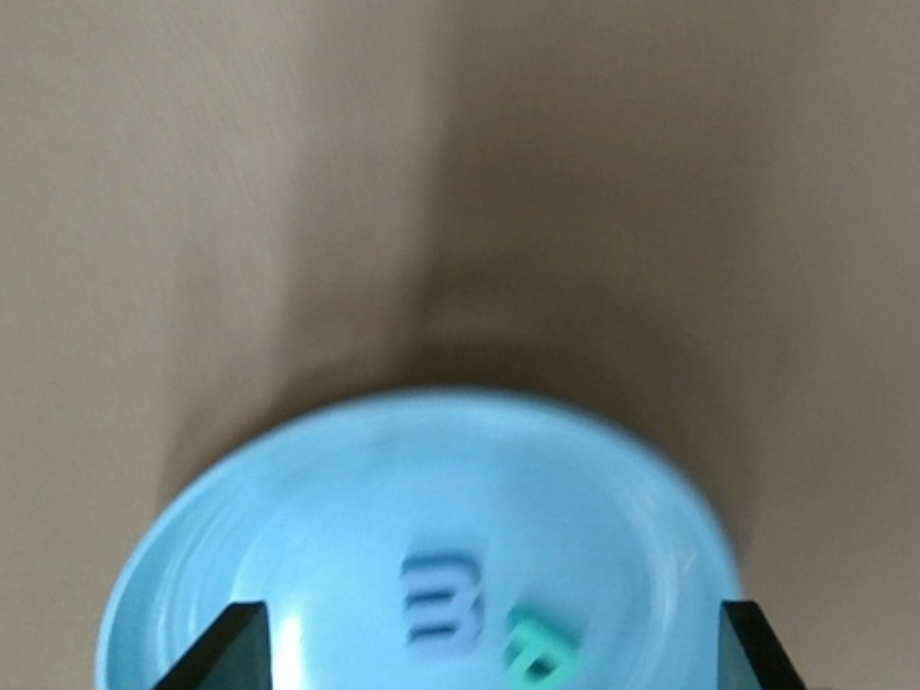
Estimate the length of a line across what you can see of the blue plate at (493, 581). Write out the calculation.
True size: about 18.3 cm
Edges: (116, 590), (736, 590)
Size in pixels = 736 - 116 = 620 px
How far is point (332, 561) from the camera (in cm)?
24.0
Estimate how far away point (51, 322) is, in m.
0.207
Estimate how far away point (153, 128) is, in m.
0.195
